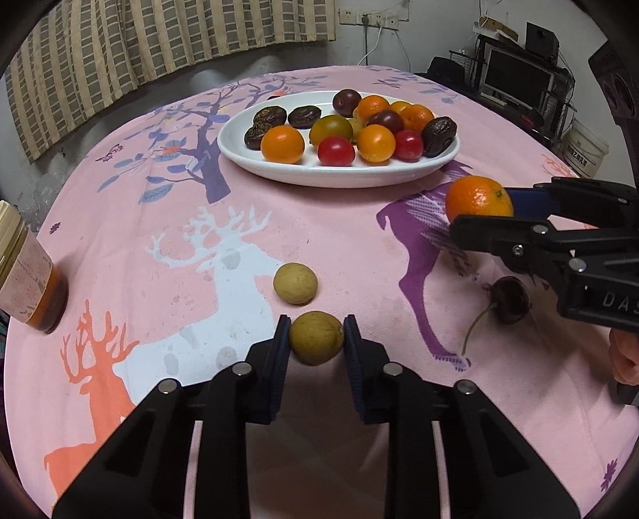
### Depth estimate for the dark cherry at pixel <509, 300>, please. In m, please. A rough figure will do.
0.11

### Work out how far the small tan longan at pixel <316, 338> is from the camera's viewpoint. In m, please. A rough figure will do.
0.10

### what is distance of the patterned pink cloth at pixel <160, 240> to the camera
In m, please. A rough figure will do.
0.17

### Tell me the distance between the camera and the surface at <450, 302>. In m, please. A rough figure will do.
0.13

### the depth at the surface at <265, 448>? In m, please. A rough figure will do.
0.09

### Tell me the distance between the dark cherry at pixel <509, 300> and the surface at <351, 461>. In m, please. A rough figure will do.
0.12

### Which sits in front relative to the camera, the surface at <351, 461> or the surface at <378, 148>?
surface at <351, 461>

